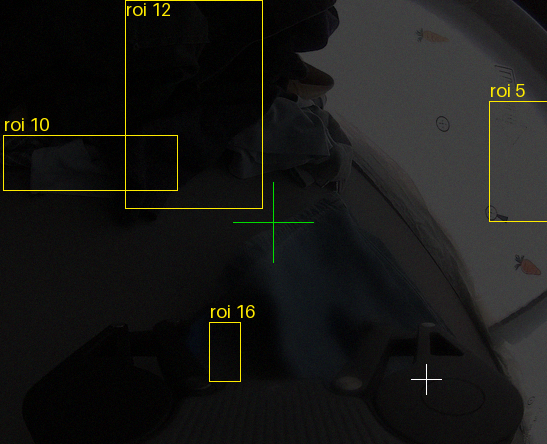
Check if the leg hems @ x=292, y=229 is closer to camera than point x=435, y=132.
Yep

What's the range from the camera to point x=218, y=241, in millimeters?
Approximately 201 mm

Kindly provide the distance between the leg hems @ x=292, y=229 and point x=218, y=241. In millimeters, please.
Approximately 60 mm

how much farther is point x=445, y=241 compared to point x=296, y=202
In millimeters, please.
Approximately 145 mm

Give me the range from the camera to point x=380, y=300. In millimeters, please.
Approximately 215 mm

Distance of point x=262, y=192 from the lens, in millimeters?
Approximately 267 mm

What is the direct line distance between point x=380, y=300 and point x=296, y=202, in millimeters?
Approximately 142 mm

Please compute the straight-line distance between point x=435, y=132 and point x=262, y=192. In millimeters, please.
Approximately 368 mm

